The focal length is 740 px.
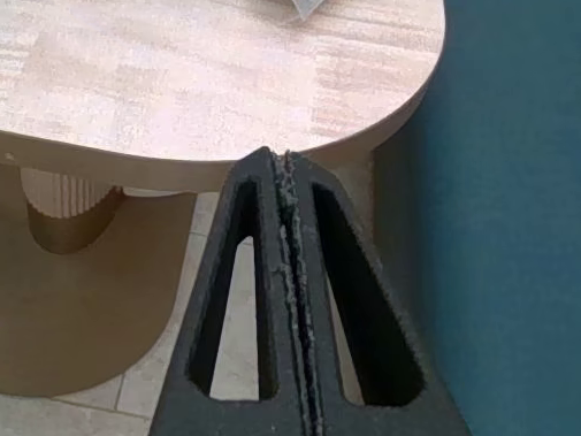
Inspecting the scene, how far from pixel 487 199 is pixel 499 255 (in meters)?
0.068

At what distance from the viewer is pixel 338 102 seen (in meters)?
0.347

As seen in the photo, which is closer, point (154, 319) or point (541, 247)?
point (541, 247)

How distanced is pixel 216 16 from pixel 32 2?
9.1 centimetres

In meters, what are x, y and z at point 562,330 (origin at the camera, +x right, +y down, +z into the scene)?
(0.234, 0.098, 0.676)

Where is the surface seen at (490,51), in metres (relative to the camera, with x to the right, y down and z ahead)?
(0.236, -0.200, 0.915)

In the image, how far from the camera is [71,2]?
0.354 metres

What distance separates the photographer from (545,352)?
2.162 ft

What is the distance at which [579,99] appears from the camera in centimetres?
88.6

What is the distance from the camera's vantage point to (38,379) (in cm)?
95.5

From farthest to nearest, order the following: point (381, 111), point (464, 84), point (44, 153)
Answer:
point (464, 84), point (381, 111), point (44, 153)

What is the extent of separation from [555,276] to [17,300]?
700mm

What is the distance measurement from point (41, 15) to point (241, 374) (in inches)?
30.37

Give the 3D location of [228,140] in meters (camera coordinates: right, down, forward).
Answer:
(-0.027, -0.033, 0.317)

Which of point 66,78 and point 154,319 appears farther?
point 154,319

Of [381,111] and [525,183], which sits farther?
[525,183]

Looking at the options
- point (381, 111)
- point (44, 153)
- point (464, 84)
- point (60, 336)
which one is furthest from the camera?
point (60, 336)

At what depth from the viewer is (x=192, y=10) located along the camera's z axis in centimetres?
36.9

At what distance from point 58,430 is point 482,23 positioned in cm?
74.3

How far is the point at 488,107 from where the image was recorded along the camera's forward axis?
2.783ft

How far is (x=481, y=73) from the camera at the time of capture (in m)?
0.885

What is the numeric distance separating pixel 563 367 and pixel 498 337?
0.057m

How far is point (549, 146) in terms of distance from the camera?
82.7cm
